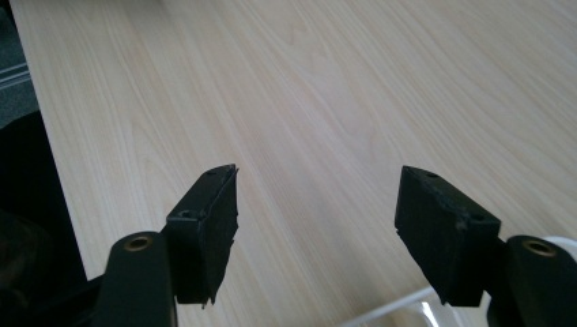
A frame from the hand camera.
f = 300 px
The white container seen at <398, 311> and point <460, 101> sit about nineteen centimetres from each other.
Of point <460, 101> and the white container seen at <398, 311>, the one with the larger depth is point <460, 101>.
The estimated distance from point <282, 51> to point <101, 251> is twenty-three centimetres.
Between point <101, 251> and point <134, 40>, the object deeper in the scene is point <134, 40>.
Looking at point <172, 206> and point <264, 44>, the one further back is point <264, 44>.
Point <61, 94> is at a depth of twenty-seven centimetres.
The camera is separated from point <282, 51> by twenty-nine centimetres.
